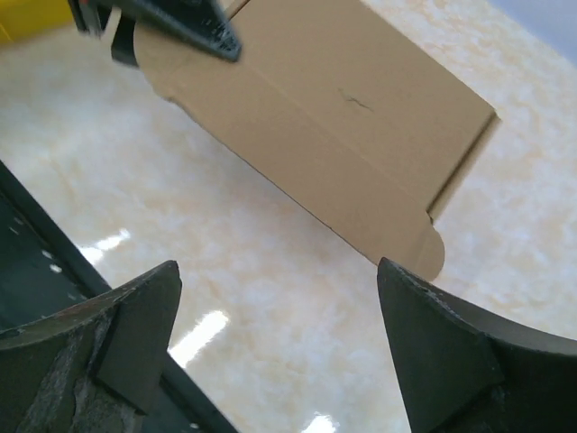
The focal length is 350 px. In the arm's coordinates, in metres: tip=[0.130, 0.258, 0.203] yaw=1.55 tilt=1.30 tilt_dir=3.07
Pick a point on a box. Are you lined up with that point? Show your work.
Box: at (352, 117)
Spot straight below the gripper: (244, 328)
Gap right in the picture ≈ 0.048 m
Gap up in the picture ≈ 0.105 m
Picture right, in the arm's axes = (cos(yaw), sin(yaw)) = (cos(1.55), sin(1.55)) = (0.021, 1.000)
Picture up, in the arm's axes = (-sin(yaw), cos(yaw)) = (-1.000, 0.021)
Move = gap right × picture right + gap up × picture up = 0.048 × (0.021, 1.000) + 0.105 × (-1.000, 0.021) = (-0.104, 0.050) m
New position = tip + move = (0.130, 0.258) + (-0.104, 0.050) = (0.026, 0.308) m
Distance to move = √((-0.104)² + 0.050²) = 0.115 m
Lined up (within 0.02 m)? 0.115 ≥ 0.02, so no
